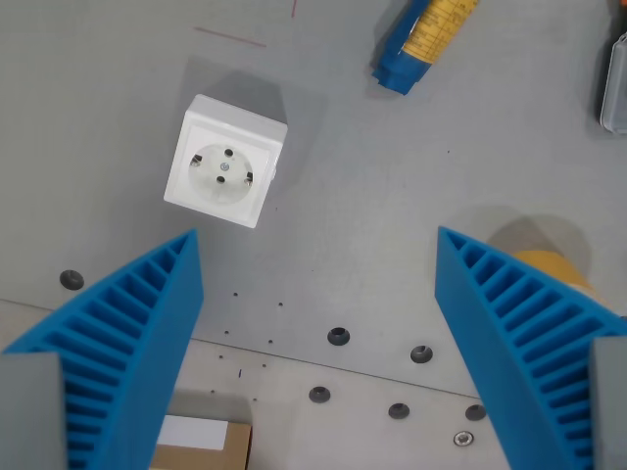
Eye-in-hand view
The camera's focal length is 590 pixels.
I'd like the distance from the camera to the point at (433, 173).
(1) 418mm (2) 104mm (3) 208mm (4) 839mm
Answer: (1) 418mm
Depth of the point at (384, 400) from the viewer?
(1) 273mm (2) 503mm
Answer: (2) 503mm
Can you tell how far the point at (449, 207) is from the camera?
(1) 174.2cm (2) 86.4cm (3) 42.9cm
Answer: (3) 42.9cm
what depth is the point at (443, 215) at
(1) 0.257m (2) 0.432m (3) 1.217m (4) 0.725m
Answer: (2) 0.432m
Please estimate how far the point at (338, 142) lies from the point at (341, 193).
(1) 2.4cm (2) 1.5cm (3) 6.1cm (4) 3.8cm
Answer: (4) 3.8cm
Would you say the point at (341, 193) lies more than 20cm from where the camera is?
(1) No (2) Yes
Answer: (2) Yes
